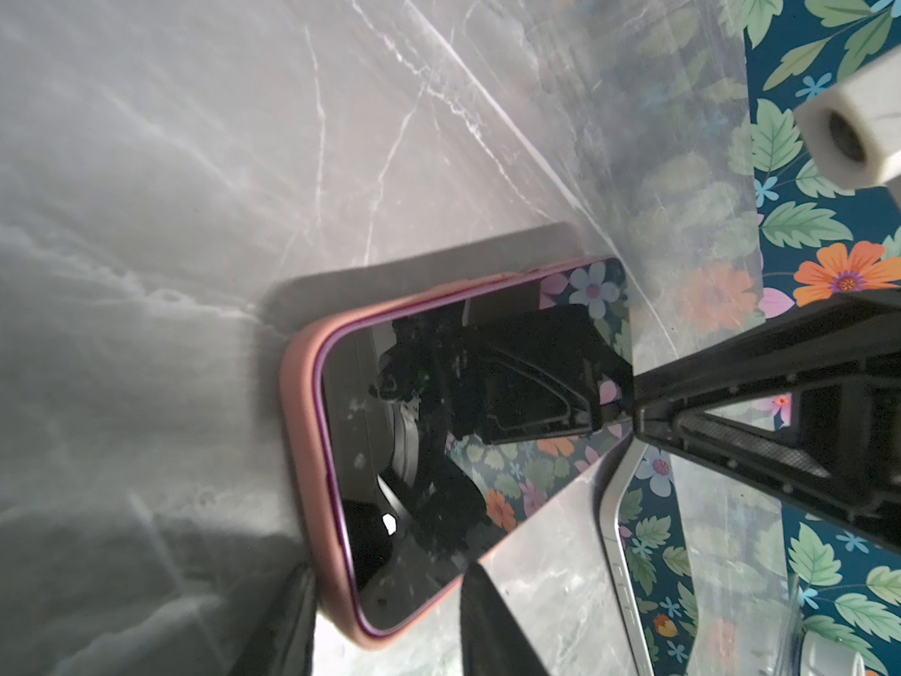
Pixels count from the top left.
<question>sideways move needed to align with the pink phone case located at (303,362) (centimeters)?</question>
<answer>For the pink phone case located at (303,362): 1.7 cm left.</answer>
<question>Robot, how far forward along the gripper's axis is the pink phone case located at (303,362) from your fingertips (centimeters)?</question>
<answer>Roughly 1.8 cm ahead of the tips.</answer>
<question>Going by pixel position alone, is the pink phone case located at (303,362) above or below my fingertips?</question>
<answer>In the image, the pink phone case located at (303,362) is above the fingertips.</answer>
